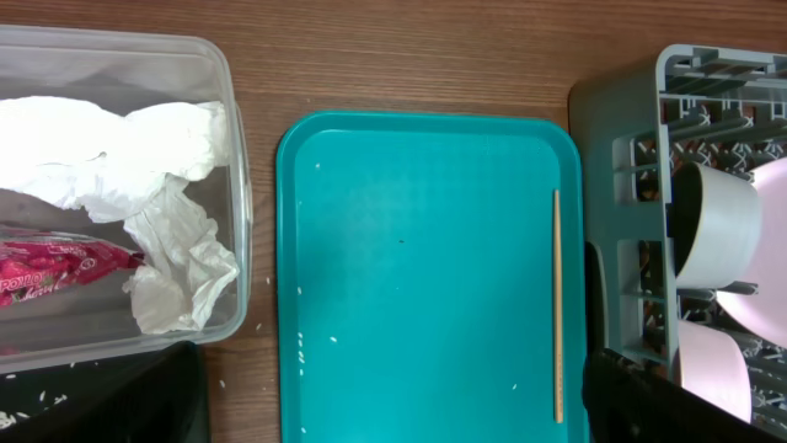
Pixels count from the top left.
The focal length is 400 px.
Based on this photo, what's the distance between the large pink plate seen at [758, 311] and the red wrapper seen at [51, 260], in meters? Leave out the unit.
0.584
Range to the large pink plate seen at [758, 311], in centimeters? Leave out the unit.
38.4
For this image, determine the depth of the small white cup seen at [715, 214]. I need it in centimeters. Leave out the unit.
31.8
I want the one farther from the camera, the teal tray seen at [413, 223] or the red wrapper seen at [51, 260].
teal tray
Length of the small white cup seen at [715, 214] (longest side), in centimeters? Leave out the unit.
10.0
